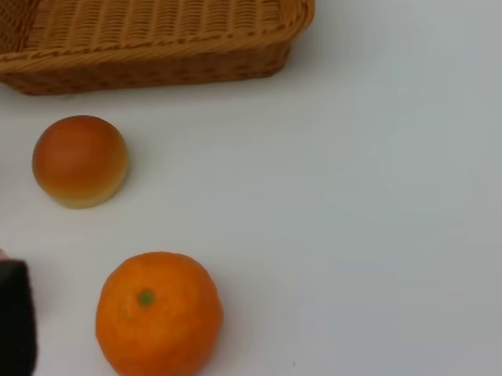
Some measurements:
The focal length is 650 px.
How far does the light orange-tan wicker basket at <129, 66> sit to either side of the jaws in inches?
left 4.1in

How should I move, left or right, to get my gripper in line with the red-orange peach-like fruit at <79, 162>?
left

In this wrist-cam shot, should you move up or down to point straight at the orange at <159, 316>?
down

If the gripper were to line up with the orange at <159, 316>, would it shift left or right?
left

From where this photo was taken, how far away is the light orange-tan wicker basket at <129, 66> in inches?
20.4in

